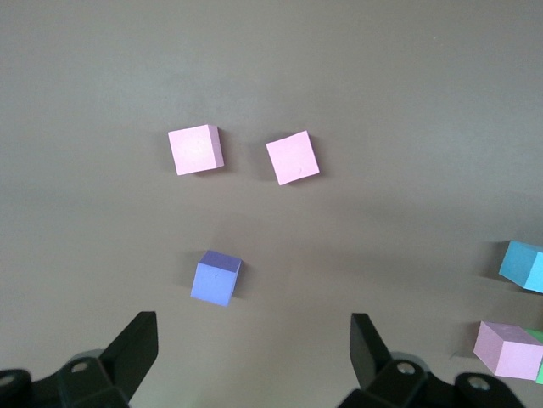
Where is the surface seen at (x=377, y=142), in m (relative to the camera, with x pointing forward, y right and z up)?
(0.514, 0.161, 0.102)

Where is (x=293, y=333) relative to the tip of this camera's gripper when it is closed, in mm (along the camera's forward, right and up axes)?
(416, 45, -160)

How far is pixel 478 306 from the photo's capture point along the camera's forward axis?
0.554 meters

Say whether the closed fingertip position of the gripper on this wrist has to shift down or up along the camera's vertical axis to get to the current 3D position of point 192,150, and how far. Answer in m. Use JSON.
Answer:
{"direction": "up", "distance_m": 0.144}

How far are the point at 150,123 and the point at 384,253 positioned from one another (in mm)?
438

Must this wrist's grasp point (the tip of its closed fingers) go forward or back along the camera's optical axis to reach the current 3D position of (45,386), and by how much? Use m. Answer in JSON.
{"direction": "back", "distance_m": 0.062}

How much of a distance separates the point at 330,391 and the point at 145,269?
400 mm

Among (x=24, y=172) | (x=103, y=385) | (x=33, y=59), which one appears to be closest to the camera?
(x=103, y=385)

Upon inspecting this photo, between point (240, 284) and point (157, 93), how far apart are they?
34.2 centimetres

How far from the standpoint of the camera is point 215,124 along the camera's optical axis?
1.717 ft

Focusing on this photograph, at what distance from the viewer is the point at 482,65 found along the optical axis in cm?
48.6

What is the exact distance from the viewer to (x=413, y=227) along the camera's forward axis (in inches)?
21.07

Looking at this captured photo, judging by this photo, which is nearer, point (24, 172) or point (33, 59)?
point (33, 59)

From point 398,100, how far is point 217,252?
0.379 m

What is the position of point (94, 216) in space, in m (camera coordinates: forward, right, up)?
(0.560, -0.308, -0.015)

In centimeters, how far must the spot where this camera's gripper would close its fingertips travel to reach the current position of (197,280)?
36.5

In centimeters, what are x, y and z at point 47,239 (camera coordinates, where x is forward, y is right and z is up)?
(57.2, -39.8, -5.5)

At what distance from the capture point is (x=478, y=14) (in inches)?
18.70

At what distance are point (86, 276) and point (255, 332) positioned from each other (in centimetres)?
31.8

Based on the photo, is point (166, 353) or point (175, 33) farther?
point (166, 353)

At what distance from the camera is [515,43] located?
479 millimetres

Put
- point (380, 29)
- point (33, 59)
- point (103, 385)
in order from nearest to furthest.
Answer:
point (103, 385) < point (380, 29) < point (33, 59)

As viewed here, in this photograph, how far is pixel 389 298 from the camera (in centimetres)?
55.9

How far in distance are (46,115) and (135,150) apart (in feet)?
0.512

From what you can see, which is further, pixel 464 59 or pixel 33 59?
pixel 33 59

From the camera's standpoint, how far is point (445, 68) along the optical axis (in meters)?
0.490

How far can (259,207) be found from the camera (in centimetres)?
54.4
